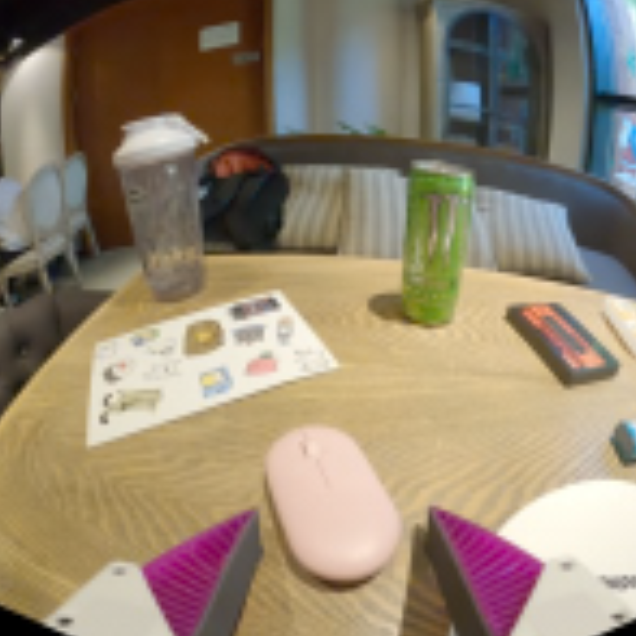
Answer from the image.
- Find which of point (x=84, y=568) and point (x=452, y=560) lies farther from the camera. Answer in a sentence.
- My answer is point (x=84, y=568).
- Which object, point (x=478, y=607) or point (x=231, y=530), has more distance to the camera? Answer in a sentence.
- Point (x=231, y=530) is more distant.
- Is point (x=166, y=296) more in the foreground than point (x=348, y=620)? Return a boolean.
- False
- Say how far point (x=84, y=568) is from point (x=166, y=296). I need it in inches. Answer in a sentence.
- They're about 12.4 inches apart.
- Guess how far point (x=201, y=274) is from the lens. I need it in inches. Answer in a sentence.
- The camera is 17.1 inches from point (x=201, y=274).
- In three-dimensional space, how far apart are point (x=231, y=530) and point (x=348, y=620) (inches)? Tell me briefly.
- Looks like 3.2 inches.
